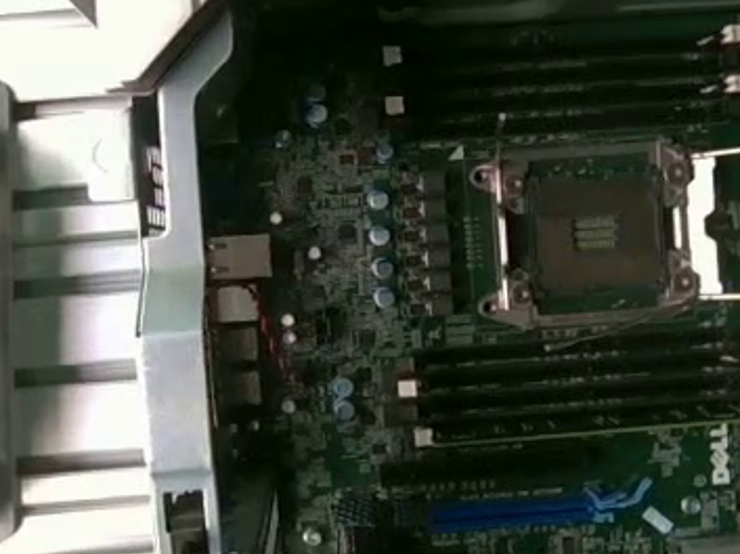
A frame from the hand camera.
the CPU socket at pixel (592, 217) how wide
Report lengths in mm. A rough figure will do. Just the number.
81
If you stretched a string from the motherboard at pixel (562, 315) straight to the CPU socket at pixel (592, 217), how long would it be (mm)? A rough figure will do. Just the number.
44
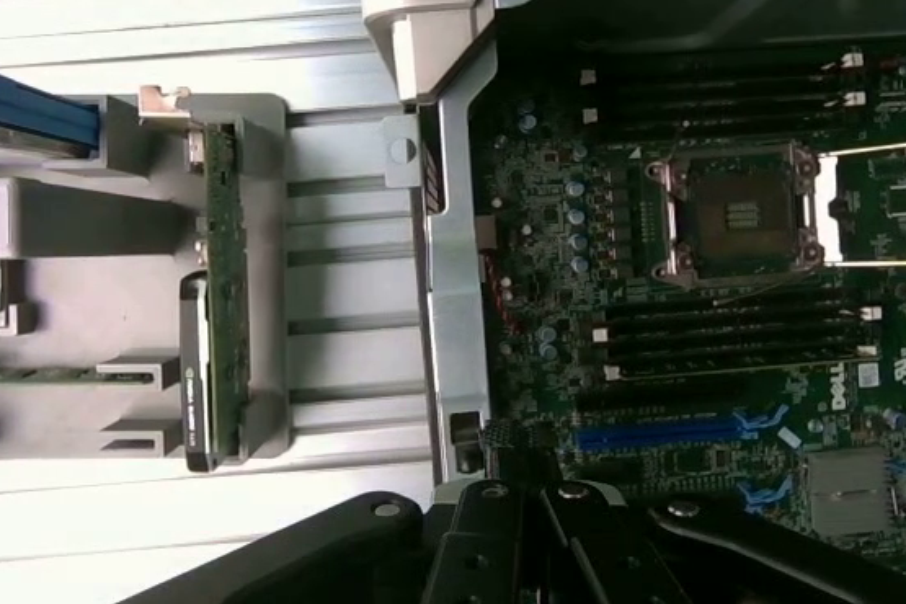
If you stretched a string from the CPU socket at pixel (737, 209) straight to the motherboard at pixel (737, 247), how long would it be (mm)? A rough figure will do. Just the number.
21
